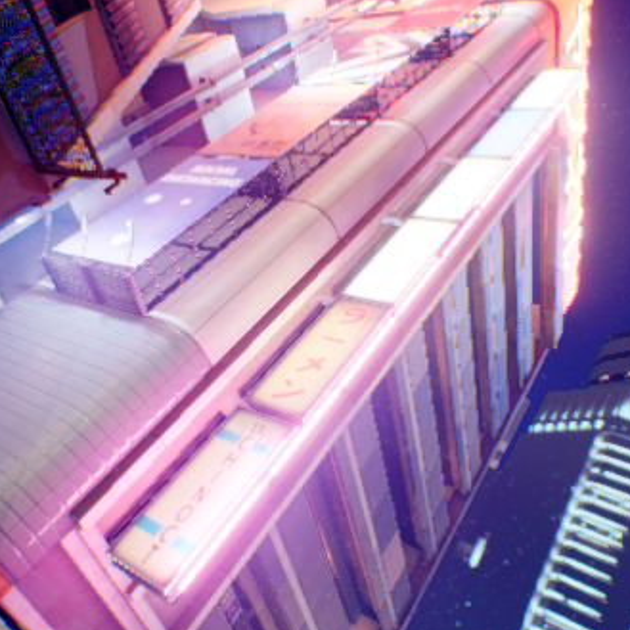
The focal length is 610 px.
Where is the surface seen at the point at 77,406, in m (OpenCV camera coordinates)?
(-3.79, 1.46, 9.45)

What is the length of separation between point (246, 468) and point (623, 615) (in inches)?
2341

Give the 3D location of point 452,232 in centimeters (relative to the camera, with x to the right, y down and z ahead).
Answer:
(316, -192, 1459)

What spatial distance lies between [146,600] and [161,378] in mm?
3909

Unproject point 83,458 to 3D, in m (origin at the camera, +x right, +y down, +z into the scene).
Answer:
(-3.55, 2.18, 9.07)

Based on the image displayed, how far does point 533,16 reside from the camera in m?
22.1

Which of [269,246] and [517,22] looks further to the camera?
[517,22]

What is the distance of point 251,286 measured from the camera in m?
11.8

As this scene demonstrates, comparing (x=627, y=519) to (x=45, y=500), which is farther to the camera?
(x=627, y=519)

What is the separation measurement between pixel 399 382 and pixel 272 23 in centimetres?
1200

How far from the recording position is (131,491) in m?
9.88

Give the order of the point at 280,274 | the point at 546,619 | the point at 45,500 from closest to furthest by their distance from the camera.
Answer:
the point at 45,500 → the point at 280,274 → the point at 546,619

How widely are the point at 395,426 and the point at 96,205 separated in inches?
433

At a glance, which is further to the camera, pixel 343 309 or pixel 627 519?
pixel 627 519

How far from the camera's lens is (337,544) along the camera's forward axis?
1918cm

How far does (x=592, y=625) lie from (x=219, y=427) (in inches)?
2291

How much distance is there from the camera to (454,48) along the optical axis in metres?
19.8

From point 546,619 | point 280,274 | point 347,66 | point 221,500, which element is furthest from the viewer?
point 546,619

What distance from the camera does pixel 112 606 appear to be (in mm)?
9880

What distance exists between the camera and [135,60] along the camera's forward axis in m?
10.3

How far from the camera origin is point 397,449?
2010cm

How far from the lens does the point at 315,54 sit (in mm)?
19900

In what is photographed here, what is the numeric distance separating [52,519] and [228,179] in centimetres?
770
